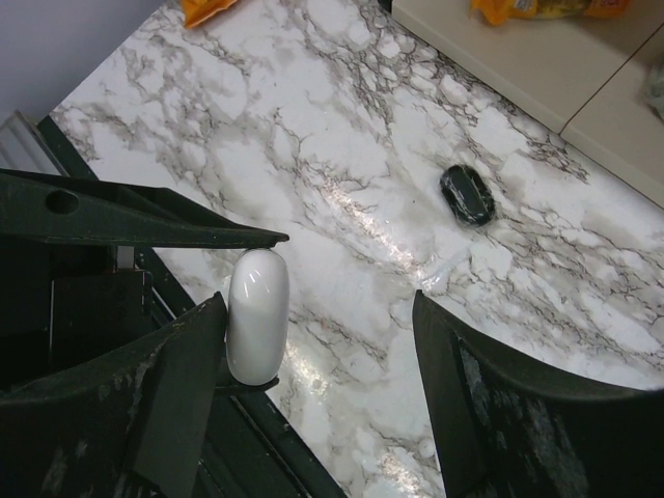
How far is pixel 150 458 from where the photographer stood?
87 millimetres

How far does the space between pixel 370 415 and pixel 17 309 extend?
1.039ft

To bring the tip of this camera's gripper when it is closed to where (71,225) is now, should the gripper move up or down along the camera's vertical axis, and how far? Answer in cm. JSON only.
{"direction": "up", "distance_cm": 2.8}

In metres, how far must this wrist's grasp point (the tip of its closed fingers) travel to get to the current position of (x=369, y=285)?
0.27

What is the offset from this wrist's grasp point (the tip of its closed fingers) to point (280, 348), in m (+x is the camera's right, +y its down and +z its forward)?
(-0.014, 0.017, 0.006)

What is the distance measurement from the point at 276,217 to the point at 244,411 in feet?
0.68

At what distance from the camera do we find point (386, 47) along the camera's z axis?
46.8 cm

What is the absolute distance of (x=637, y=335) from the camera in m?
0.36

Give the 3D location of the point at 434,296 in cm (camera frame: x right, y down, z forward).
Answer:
(9.8, 4.4, 40.2)

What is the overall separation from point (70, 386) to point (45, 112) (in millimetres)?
665

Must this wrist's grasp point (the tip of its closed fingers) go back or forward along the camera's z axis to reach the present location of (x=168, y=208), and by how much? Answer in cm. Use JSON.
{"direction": "forward", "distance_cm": 3.8}

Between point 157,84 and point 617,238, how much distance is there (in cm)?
55.6

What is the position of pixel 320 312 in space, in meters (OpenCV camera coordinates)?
(-0.015, 0.064, 0.422)

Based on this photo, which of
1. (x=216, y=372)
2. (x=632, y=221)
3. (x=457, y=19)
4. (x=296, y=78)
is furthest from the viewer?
(x=296, y=78)

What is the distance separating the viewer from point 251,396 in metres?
0.42

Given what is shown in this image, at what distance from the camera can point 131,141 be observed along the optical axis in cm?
51.3

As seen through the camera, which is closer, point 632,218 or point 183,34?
point 632,218

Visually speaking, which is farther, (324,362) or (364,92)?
(364,92)

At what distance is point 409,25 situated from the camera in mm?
451

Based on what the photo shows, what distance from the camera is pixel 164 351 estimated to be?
0.312 ft

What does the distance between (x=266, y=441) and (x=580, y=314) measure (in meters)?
0.33

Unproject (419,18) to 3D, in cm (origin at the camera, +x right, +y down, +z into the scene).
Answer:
(9.2, -25.1, 43.6)

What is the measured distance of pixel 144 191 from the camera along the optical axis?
18.9 cm

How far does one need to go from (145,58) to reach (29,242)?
0.48m

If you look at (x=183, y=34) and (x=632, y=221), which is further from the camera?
(x=183, y=34)

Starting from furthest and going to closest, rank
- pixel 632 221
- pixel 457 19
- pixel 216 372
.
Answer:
pixel 457 19
pixel 632 221
pixel 216 372

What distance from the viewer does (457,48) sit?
0.42 meters
